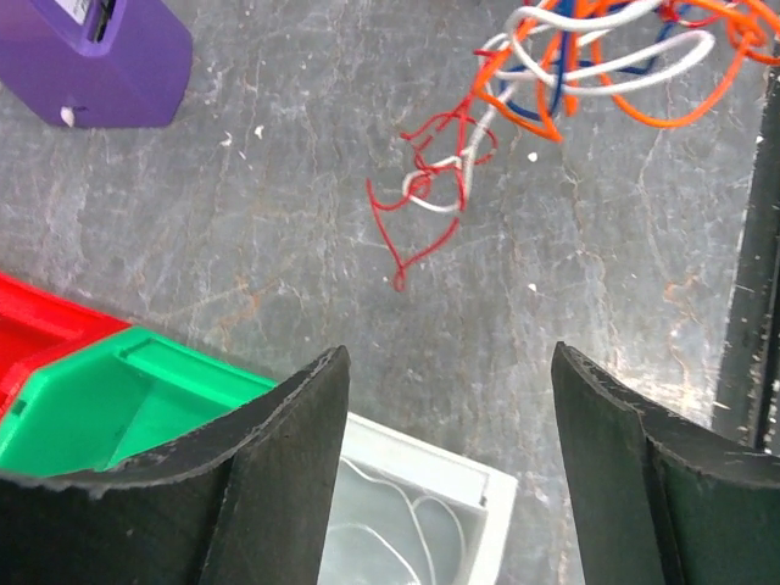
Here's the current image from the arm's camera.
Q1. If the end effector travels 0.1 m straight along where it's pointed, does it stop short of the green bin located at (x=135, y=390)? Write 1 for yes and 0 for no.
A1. 0

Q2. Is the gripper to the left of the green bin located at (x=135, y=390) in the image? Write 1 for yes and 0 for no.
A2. 0

